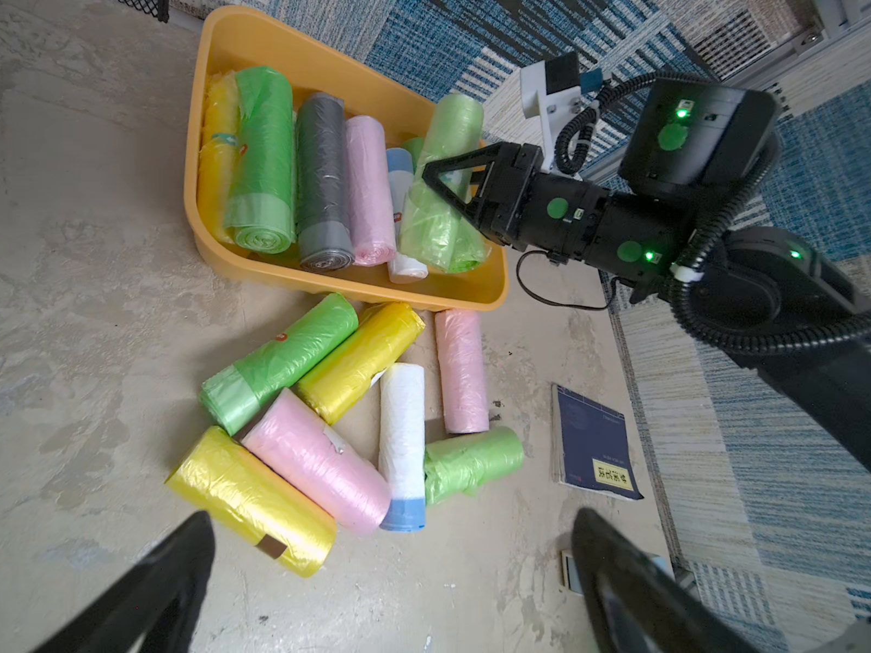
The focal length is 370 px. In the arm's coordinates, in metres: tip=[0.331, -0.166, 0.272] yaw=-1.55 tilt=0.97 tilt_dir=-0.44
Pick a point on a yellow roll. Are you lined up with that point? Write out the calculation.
Yellow roll: at (222, 479)
Going straight down, the gripper lands at: (235, 486)
Error right in the picture ≈ -0.010 m
Error up in the picture ≈ 0.005 m
Picture right, in the arm's axes = (cos(yaw), sin(yaw)) = (cos(-1.55), sin(-1.55)) = (0.021, -1.000)
Picture up, in the arm's axes = (-sin(yaw), cos(yaw)) = (1.000, 0.021)
Move = error right × picture right + error up × picture up = -0.010 × (0.021, -1.000) + 0.005 × (1.000, 0.021) = (0.005, 0.010) m
Goal = tip + move = (0.331, -0.166) + (0.005, 0.010) = (0.336, -0.156) m
Length of the move = √(0.005² + 0.010²) = 0.011 m
Lined up (within 0.02 m)? 0.011 < 0.02, so yes
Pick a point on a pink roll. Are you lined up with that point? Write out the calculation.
Pink roll: at (290, 441)
Going straight down, the gripper lands at: (235, 486)
Error right in the picture ≈ 0.036 m
Error up in the picture ≈ 0.030 m
Picture right, in the arm's axes = (cos(yaw), sin(yaw)) = (cos(-1.55), sin(-1.55)) = (0.021, -1.000)
Picture up, in the arm's axes = (-sin(yaw), cos(yaw)) = (1.000, 0.021)
Move = error right × picture right + error up × picture up = 0.036 × (0.021, -1.000) + 0.030 × (1.000, 0.021) = (0.031, -0.035) m
Goal = tip + move = (0.331, -0.166) + (0.031, -0.035) = (0.362, -0.201) m
Length of the move = √(0.031² + (-0.035)²) = 0.047 m
Lined up (within 0.02 m)? 0.047 ≥ 0.02, so no
